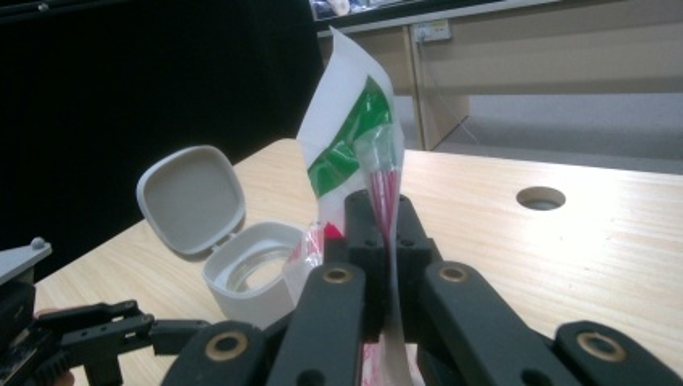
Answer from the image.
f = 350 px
object width the lid at (190,197): 7.3 centimetres.
